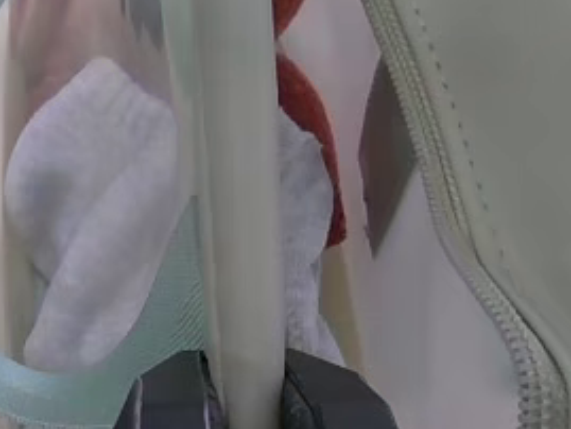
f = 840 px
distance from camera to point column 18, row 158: 8.1 in.
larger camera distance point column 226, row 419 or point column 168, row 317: Point column 168, row 317.
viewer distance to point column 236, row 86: 3.5 in.
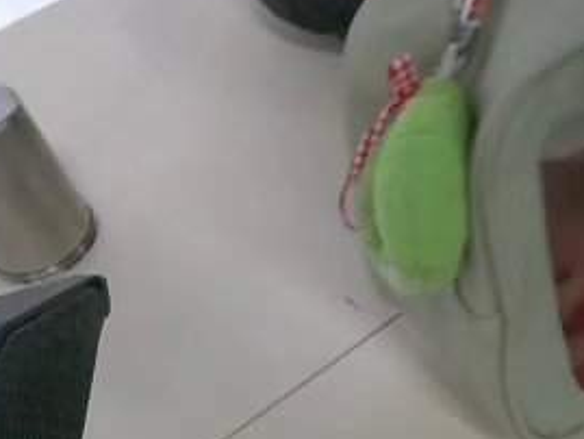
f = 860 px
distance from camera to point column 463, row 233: 9.5 in.
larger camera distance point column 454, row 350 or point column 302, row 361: Point column 302, row 361.
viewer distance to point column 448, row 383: 13.8 in.
